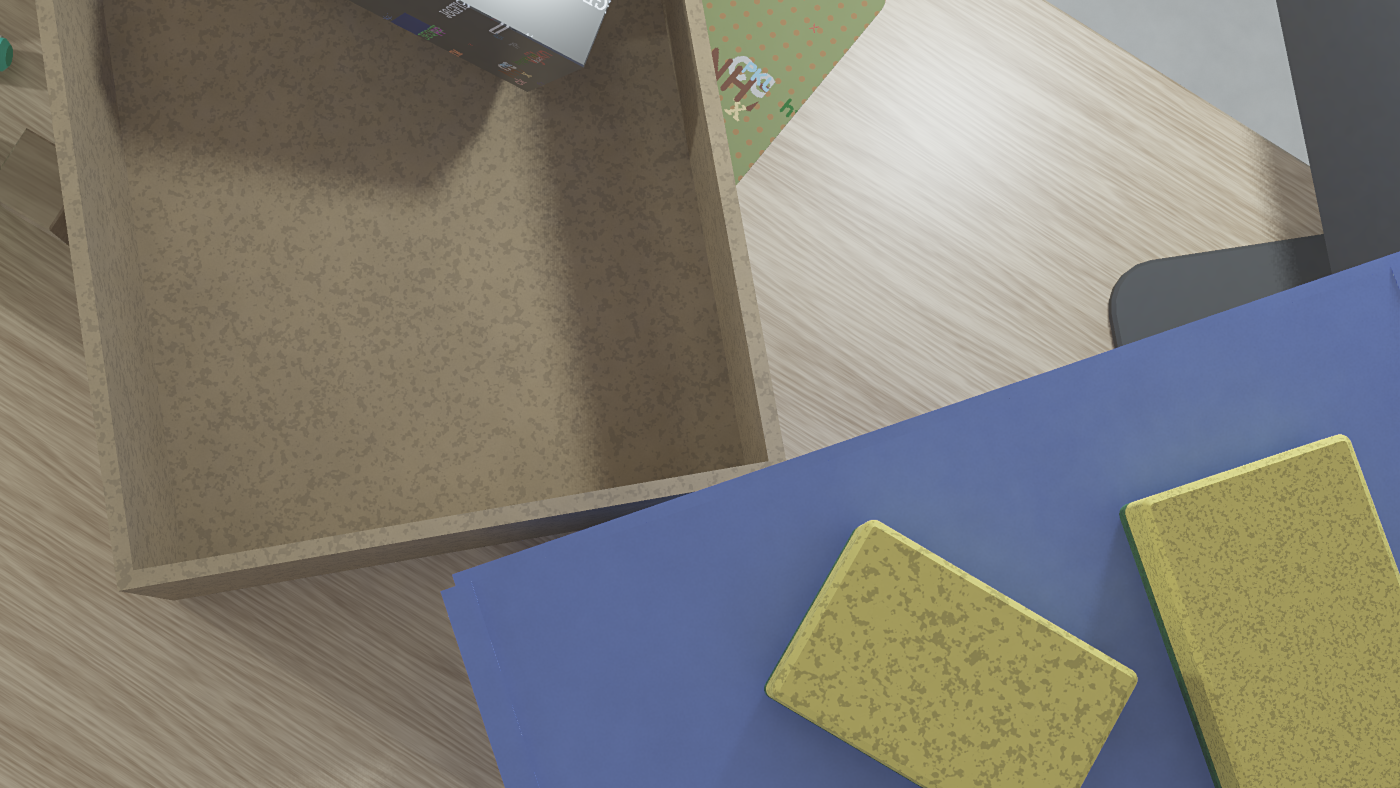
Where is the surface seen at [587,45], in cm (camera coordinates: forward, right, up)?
(93.6, -5.2, 16.2)

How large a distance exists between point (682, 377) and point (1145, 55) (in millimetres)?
1021

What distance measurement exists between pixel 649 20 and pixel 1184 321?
12.53 inches

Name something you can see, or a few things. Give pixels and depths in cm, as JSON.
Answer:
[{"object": "cube", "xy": [34, 185], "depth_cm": 98.7}]

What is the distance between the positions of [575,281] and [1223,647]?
531mm

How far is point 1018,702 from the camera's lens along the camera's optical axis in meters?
0.55

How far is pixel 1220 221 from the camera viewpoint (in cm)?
105.6

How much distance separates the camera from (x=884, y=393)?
103.4 cm

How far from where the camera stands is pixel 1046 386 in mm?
593

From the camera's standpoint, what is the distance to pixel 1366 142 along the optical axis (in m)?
0.89

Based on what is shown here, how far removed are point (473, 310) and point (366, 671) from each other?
0.620 ft

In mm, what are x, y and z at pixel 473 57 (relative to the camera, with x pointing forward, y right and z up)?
(984, -111, 165)

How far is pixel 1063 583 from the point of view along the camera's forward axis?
585 mm

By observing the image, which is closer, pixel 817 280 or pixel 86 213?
pixel 86 213

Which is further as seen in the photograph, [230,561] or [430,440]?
[430,440]

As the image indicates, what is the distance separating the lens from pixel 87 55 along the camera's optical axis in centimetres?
97.3

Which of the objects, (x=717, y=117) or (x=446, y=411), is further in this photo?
(x=446, y=411)

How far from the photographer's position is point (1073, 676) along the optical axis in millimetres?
552
